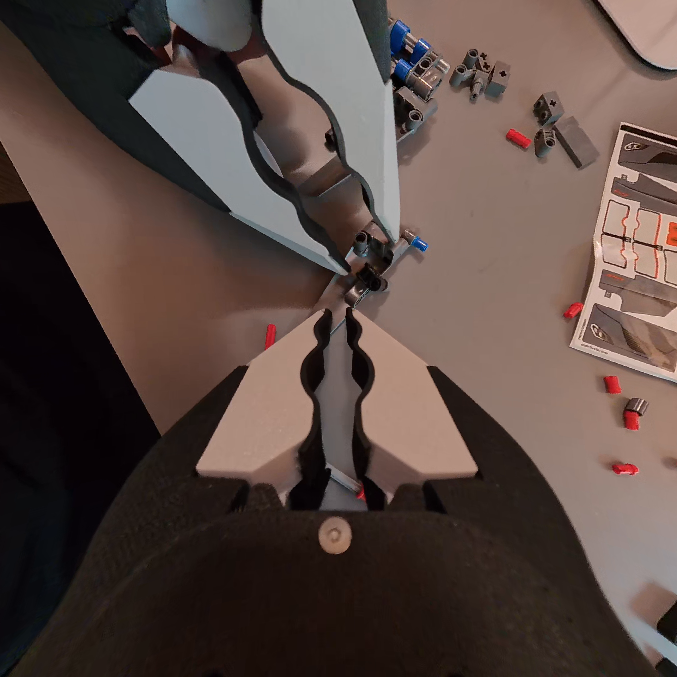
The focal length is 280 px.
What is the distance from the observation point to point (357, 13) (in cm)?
8.0

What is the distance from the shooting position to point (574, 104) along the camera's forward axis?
0.625ft

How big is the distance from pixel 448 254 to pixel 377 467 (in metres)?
0.140

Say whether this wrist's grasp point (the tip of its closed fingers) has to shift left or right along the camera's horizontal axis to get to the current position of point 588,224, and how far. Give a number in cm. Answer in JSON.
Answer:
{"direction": "right", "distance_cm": 15.8}

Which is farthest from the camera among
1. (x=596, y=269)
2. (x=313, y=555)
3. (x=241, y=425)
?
(x=596, y=269)

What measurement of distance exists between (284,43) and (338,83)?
18mm

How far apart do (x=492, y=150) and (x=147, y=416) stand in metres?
0.332

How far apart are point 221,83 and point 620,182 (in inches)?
9.44

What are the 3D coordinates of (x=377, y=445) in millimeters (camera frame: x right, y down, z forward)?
(9, 26, 69)

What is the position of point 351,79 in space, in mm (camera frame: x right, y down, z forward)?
(4, -82, 90)

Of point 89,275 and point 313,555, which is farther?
point 89,275

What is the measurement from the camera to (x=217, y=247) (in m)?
0.158

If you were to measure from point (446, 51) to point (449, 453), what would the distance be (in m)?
0.251

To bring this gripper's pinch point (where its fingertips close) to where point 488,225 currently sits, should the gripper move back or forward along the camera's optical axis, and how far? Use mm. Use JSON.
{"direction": "forward", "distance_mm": 21}

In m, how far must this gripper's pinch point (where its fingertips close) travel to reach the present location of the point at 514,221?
0.125

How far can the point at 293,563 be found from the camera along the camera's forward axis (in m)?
0.046

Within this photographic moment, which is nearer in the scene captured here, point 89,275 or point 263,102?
point 89,275

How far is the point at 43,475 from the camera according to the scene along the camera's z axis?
190 mm

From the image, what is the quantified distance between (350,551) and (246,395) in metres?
0.049

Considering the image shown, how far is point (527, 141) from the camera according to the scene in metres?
0.178

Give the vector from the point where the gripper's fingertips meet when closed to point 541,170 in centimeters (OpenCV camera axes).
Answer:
(12.9, -9.3, 2.9)

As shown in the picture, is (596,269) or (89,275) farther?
(596,269)

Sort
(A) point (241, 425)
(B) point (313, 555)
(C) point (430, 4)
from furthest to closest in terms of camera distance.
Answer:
(C) point (430, 4)
(A) point (241, 425)
(B) point (313, 555)

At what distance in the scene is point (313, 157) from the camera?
170 millimetres

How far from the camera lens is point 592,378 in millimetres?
167

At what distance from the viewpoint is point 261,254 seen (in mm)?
159

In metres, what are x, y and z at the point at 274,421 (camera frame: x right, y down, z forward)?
(-0.017, 0.022, 0.075)
